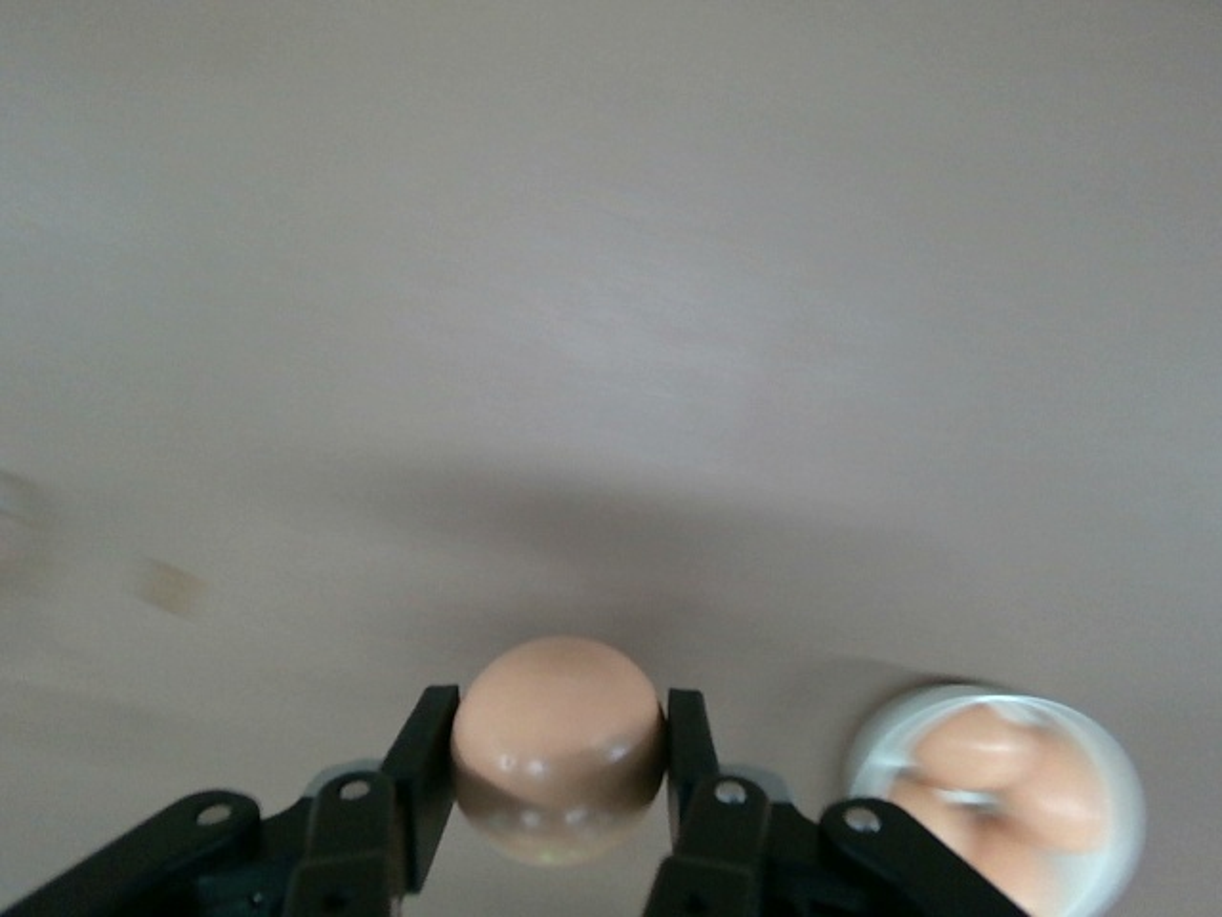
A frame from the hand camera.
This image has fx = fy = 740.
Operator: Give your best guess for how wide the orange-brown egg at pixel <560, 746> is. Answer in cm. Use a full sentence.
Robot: Measured across, the orange-brown egg at pixel <560, 746> comes to 3.9 cm.
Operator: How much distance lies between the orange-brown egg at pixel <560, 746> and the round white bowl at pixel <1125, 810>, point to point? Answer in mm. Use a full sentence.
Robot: The direct distance between the orange-brown egg at pixel <560, 746> and the round white bowl at pixel <1125, 810> works out to 347 mm.
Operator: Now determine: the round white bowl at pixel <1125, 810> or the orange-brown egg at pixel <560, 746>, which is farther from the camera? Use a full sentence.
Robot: Ranking the round white bowl at pixel <1125, 810> and the orange-brown egg at pixel <560, 746> by depth, the farther comes out as the round white bowl.
